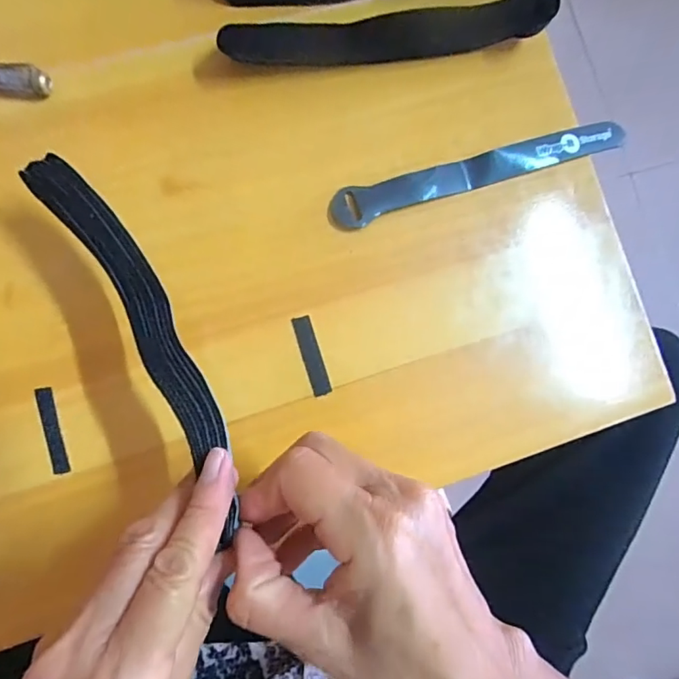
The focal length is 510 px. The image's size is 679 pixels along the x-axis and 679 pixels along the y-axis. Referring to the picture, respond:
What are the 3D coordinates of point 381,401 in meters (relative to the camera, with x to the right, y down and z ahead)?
(0.024, 0.036, 0.298)

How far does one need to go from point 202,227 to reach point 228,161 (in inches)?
1.77

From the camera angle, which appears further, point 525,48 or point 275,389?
point 525,48

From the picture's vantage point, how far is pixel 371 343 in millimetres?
302

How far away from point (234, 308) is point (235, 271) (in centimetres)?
2.2

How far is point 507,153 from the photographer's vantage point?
0.318 m

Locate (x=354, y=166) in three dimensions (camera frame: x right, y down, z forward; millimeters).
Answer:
(9, -105, 308)

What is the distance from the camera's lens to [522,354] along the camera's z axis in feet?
1.021

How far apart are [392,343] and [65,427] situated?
0.189 meters

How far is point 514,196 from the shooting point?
31.7 centimetres

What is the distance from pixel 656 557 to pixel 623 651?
312 mm

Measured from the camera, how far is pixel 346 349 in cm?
30.0

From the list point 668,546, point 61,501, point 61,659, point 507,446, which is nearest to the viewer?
point 61,659

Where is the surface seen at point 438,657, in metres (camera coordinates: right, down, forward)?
(0.032, 0.104, 0.166)

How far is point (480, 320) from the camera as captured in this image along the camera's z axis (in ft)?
1.020

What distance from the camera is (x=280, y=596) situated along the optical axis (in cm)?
18.2

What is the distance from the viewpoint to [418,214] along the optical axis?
1.021 feet

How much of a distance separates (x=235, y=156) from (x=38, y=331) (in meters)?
0.150

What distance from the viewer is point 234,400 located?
28.5cm

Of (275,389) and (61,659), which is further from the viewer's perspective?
(275,389)

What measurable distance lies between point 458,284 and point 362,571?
0.634 ft

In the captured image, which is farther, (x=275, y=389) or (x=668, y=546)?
(x=668, y=546)

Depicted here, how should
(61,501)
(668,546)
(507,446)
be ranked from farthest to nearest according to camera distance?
1. (668,546)
2. (507,446)
3. (61,501)
